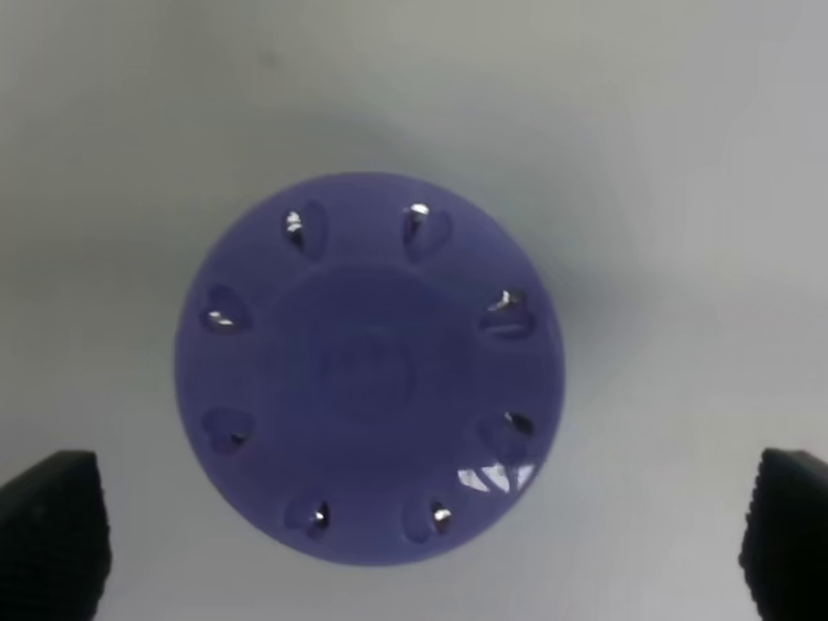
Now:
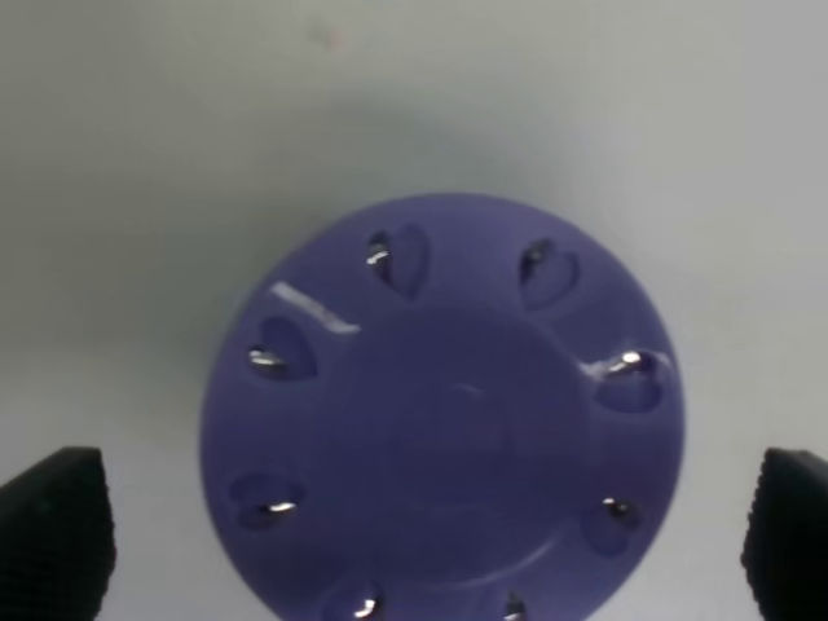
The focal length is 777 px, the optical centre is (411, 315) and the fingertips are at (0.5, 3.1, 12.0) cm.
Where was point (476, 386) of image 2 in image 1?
[376, 327]
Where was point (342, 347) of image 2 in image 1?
[270, 304]
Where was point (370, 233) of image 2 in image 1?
[281, 211]
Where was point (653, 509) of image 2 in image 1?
[544, 418]
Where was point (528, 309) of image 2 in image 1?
[413, 262]
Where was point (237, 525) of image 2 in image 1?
[211, 451]
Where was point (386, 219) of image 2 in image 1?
[292, 198]
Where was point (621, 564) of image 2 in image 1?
[524, 468]
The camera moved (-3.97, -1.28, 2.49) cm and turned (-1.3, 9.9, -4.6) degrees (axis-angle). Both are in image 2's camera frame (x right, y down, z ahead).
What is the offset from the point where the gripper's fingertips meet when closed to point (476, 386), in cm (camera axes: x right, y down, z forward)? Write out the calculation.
Same point in image 1: (376, 327)
Lens distortion: small
Corrected for the turn = (376, 327) rotated by (1.3, -9.9, 4.6) degrees = (239, 301)
Parallax in x = 239 - 476 = -237 px
Pixels from centre = 239 - 411 = -172 px
Depth = (focal length * move right - pixels from centre * move ahead) / parallax = (777 * (-3.97) - (-172) * 2.49) / (-237) = (-3084.69 - (-428.28)) / (-237) = -2656.41 / (-237) = 11.2 cm
Right of the camera = (x - centre x) * depth / focal length = (476 - 411) * 11.2 / 777 = 0.9 cm
Down from the camera = (y - centre y) * depth / focal length = (386 - 315) * 11.2 / 777 = 1.0 cm
Offset = (right, down, depth) - fingertips = (0.9, 1.0, 11.2) - (0.5, 3.1, 12.0) = (0.4, -2.1, -0.8) cm
Would closing now pinch that exact spot? no
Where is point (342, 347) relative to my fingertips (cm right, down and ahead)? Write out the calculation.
Same point in image 1: (270, 304)
Lens distortion: small
Corrected for the turn = (270, 304) rotated by (1.3, -9.9, 4.6) degrees = (127, 268)
Parallax in x = 127 - 342 = -215 px
Pixels from centre = 127 - 411 = -284 px
Depth = (focal length * move right - pixels from centre * move ahead) / parallax = (777 * (-3.97) - (-284) * 2.49) / (-215) = (-3084.69 - (-707.16)) / (-215) = -2377.53 / (-215) = 11.1 cm
Right of the camera = (x - centre x) * depth / focal length = (342 - 411) * 11.1 / 777 = -1.0 cm
Down from the camera = (y - centre y) * depth / focal length = (347 - 315) * 11.1 / 777 = 0.5 cm
Offset = (right, down, depth) - fingertips = (-1.0, 0.5, 11.1) - (0.5, 3.1, 12.0) = (-1.5, -2.6, -0.9) cm
Would closing now pinch that exact spot? no
